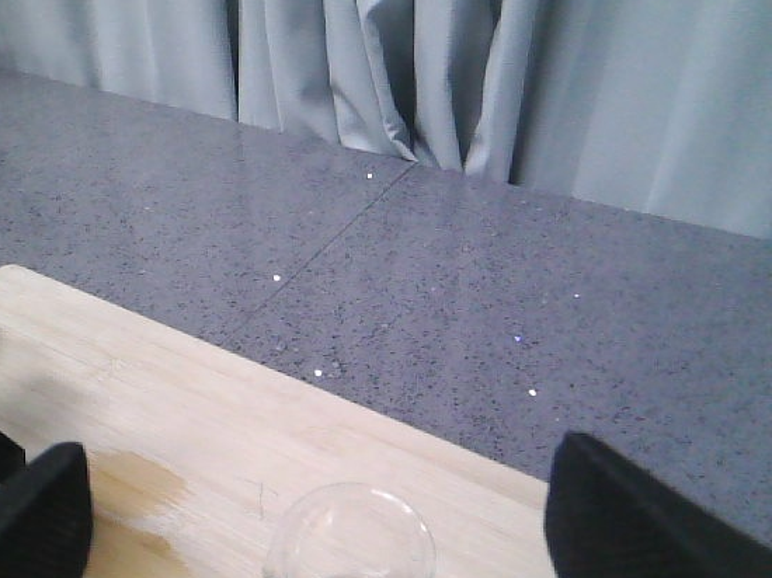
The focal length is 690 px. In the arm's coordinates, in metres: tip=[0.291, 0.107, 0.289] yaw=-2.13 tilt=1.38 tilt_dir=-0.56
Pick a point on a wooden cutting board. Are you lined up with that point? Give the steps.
Wooden cutting board: pixel (205, 441)
Going straight down, the gripper lands: below the image
Gap right in the image ≈ -0.059 m
Gap up in the image ≈ 0.162 m
Image right, in the arm's axes = (cos(yaw), sin(yaw)) = (cos(-2.13), sin(-2.13)) = (-0.531, -0.848)
Image up, in the arm's axes = (-sin(yaw), cos(yaw)) = (0.848, -0.531)
Move = gap right × image right + gap up × image up = -0.059 × (-0.531, -0.848) + 0.162 × (0.848, -0.531) = (0.169, -0.036) m
New position = tip + move = (0.291, 0.107) + (0.169, -0.036) = (0.460, 0.071) m
Distance to move = √(0.169² + (-0.036)²) = 0.173 m
Lined up (within 0.02 m)? 0.173 ≥ 0.02, so no
